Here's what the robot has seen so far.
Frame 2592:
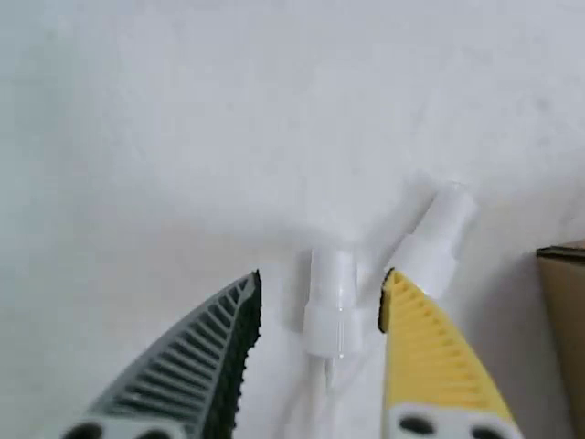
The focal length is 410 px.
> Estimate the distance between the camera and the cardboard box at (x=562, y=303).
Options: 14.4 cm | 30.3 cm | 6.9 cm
14.4 cm
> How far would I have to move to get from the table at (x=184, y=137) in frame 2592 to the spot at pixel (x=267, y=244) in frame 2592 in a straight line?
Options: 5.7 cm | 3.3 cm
5.7 cm
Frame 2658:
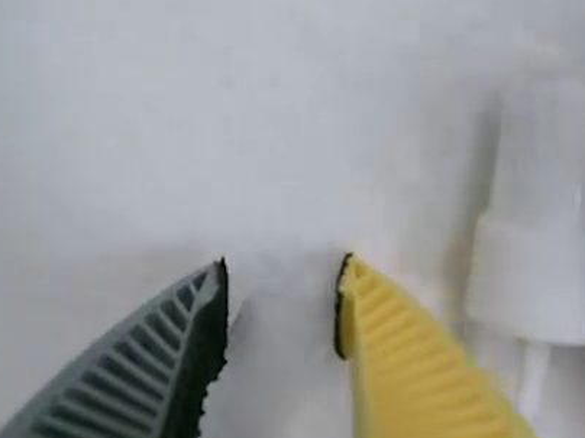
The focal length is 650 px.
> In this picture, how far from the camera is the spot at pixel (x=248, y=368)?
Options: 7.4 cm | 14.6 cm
14.6 cm
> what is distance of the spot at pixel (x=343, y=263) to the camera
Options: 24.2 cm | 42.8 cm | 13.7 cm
13.7 cm
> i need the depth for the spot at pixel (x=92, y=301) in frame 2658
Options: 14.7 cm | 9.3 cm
14.7 cm
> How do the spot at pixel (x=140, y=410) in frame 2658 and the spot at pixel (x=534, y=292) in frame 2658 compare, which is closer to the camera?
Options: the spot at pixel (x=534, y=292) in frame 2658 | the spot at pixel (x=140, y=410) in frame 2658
the spot at pixel (x=140, y=410) in frame 2658
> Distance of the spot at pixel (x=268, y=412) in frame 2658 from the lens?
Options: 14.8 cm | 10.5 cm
14.8 cm
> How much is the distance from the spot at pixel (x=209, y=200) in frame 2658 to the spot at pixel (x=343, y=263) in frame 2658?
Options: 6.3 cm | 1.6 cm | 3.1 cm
3.1 cm
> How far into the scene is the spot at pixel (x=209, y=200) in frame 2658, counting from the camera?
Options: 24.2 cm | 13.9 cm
13.9 cm
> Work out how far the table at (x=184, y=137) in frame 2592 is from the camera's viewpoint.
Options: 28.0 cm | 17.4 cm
17.4 cm
